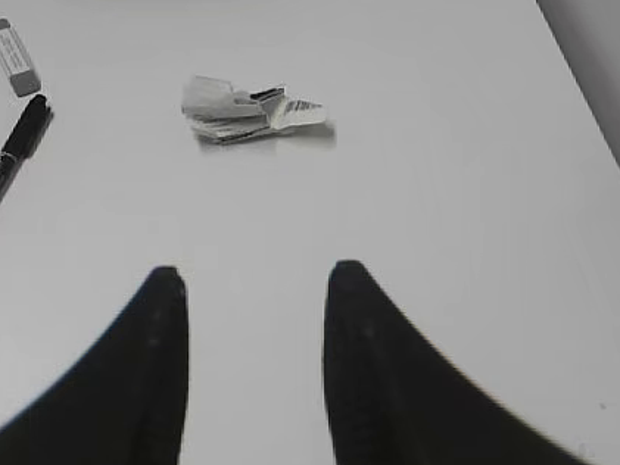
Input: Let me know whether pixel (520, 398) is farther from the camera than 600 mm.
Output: No
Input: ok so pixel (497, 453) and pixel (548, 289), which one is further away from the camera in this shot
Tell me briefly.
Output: The farther one is pixel (548, 289).
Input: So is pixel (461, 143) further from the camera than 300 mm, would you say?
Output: Yes
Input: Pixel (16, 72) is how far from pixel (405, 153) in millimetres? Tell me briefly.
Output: approx 234 mm
